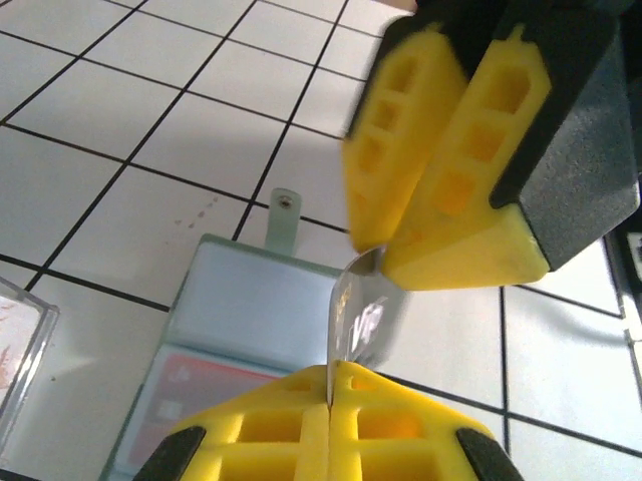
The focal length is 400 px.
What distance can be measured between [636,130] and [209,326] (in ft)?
0.676

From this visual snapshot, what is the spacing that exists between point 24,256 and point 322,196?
20.5cm

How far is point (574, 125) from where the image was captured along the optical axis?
0.076m

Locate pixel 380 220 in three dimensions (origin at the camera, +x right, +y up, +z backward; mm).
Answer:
(18, 6, -114)

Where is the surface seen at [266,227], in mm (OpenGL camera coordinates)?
(-39, 11, -291)

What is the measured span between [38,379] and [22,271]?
0.232 feet

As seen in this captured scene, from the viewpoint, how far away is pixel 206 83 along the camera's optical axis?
1.210 feet

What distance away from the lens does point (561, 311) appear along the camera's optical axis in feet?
0.974

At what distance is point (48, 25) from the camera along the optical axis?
1.226 ft

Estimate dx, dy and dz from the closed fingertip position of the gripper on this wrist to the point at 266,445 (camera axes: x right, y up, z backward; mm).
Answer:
(-9, 4, 34)

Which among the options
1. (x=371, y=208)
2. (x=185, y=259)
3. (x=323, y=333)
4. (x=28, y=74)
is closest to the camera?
(x=371, y=208)

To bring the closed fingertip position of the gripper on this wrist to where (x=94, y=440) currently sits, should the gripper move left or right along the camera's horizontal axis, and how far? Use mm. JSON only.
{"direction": "left", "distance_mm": 115}

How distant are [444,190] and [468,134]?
14 millimetres

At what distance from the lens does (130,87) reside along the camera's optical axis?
0.347 metres

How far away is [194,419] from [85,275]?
0.710ft

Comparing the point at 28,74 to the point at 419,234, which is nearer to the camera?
the point at 419,234

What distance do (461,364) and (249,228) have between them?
17.2 centimetres

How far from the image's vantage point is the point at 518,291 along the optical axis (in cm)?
30.0

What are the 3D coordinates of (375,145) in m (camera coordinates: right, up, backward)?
(0.017, 0.029, -0.117)

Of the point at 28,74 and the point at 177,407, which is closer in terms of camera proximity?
the point at 177,407

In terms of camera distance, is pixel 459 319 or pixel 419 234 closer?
pixel 419 234

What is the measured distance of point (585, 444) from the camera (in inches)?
9.58

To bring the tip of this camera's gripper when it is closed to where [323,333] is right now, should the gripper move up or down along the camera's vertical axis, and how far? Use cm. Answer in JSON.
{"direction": "down", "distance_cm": 2.0}

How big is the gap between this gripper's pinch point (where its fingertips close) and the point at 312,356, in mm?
141

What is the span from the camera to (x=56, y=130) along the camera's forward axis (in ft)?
1.001

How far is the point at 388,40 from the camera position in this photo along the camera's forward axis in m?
0.117

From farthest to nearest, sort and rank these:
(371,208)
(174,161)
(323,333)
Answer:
1. (174,161)
2. (323,333)
3. (371,208)
